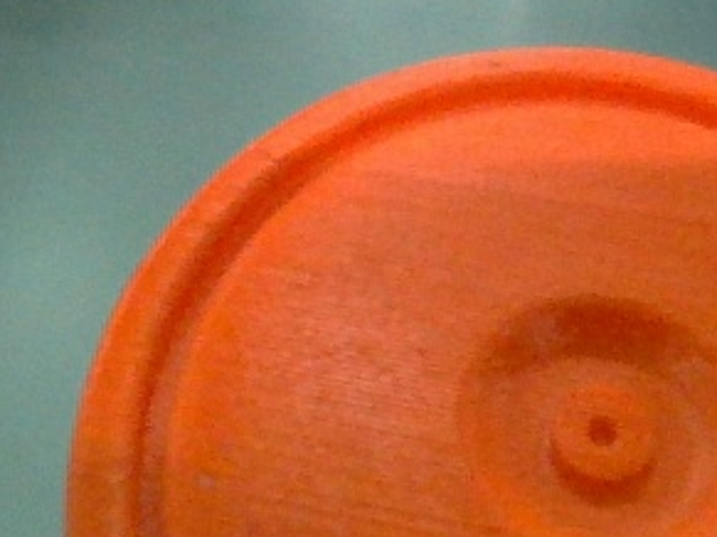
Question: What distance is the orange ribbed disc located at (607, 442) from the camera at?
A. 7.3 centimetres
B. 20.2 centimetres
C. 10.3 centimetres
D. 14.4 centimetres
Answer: A

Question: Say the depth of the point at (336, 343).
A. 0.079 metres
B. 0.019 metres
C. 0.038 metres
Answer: A

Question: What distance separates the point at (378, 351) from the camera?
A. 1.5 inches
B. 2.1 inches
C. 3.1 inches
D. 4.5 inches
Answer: C

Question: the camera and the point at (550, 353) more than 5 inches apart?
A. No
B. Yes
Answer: A

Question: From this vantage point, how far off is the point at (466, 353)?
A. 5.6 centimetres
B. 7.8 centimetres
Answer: B

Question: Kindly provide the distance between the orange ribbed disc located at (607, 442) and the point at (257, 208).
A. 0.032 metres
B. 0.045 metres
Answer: A

